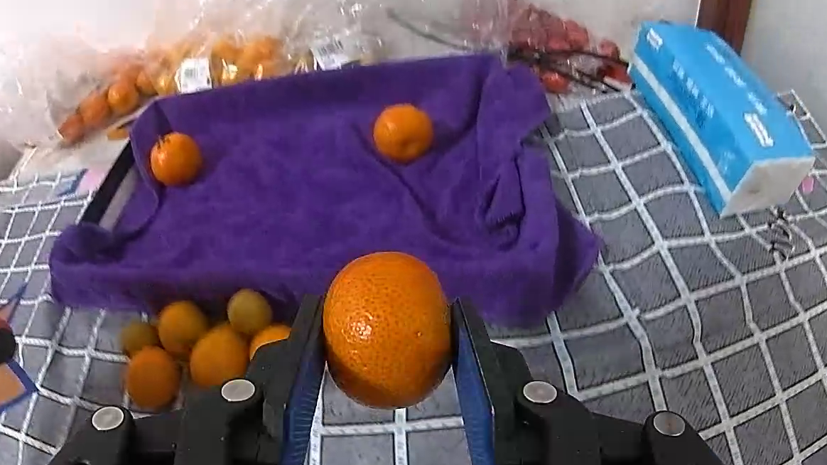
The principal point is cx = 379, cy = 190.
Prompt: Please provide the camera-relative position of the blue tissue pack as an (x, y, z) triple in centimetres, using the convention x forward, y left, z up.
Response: 21.6, -21.1, 4.5

